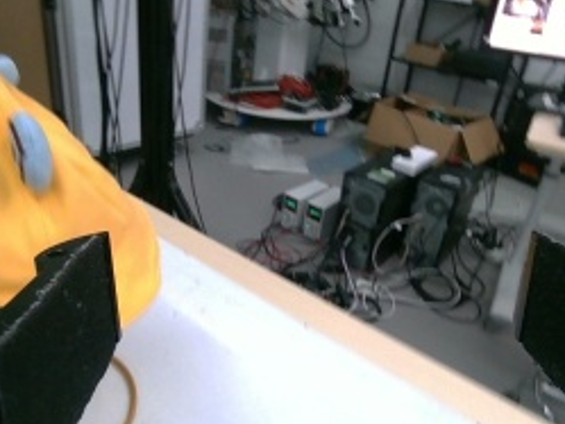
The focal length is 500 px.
What's the camera depth reading for pixel (414, 221)?
a. 1 foot
b. 4 feet
c. 2 feet
d. 6 feet
d. 6 feet
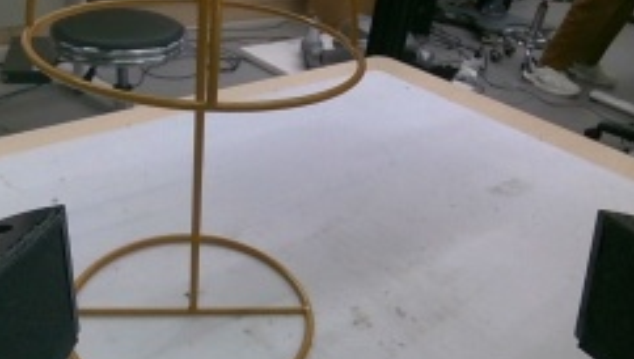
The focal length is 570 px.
What's the camera depth reading for pixel (64, 56)?
a. 1 foot
b. 2 feet
c. 4 feet
c. 4 feet
